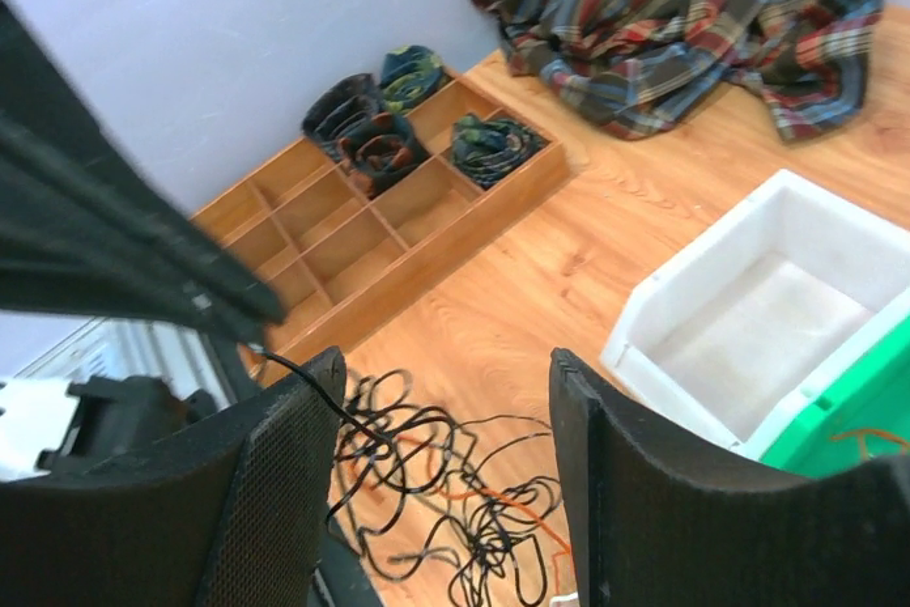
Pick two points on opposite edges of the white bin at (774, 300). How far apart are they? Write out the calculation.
Physical size ≈ 12.1 cm
Opposite edges: (706, 231), (840, 374)
Size in pixels = sqrt((840 - 706)^2 + (374 - 231)^2) = 196 px
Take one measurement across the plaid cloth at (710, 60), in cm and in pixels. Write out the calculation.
Physical size ≈ 35.4 cm
Opposite edges: (507, 60), (867, 60)
Size in pixels = 867 - 507 = 360 px
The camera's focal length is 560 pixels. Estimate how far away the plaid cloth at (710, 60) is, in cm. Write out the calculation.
Distance = focal length * physical size / size in pixels = 560 * 35.4 / 360 = 55.1 cm
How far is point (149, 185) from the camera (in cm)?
12.1
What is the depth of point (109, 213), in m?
0.115
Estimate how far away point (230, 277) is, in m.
0.131
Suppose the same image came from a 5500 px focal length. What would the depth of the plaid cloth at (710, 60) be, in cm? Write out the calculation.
Distance = focal length * physical size / size in pixels = 5500 * 35.4 / 360 = 540.8 cm
